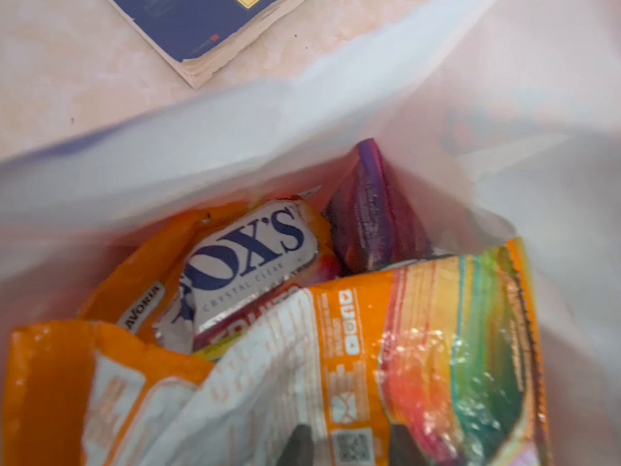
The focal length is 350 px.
Leaving out the nearer of the purple packet near (370, 207) and the orange packet near (455, 367) to the camera, is the orange packet near (455, 367) the one left? -> no
If you covered the right half of this photo with your hand, would most of the orange packet near (455, 367) still be visible? -> no
